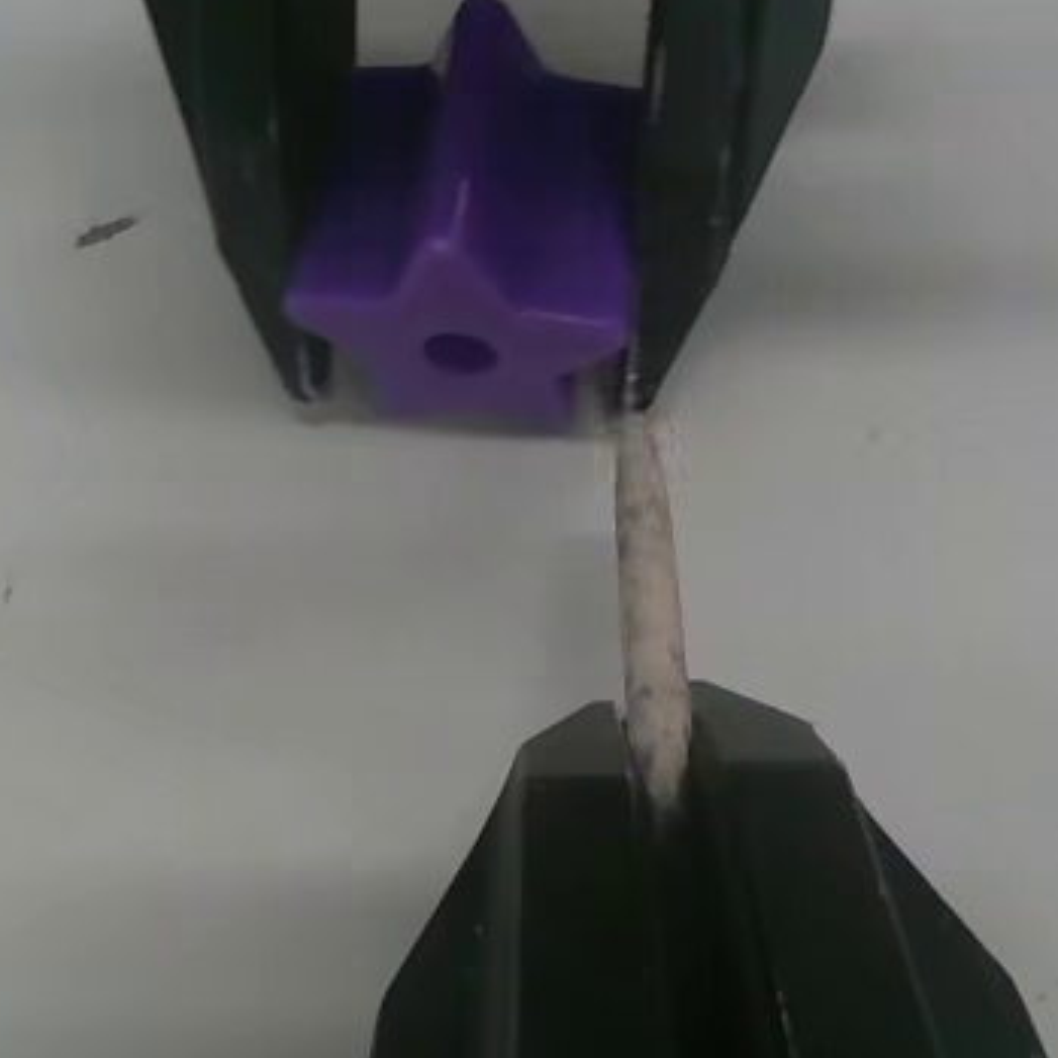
**Question:** What's the purple star-shaped block's width?
**Answer:** About 3.1 centimetres across.

**Question:** Give me the range from the camera to the purple star-shaped block.
**Answer:** The purple star-shaped block sits about 10.7 centimetres away.

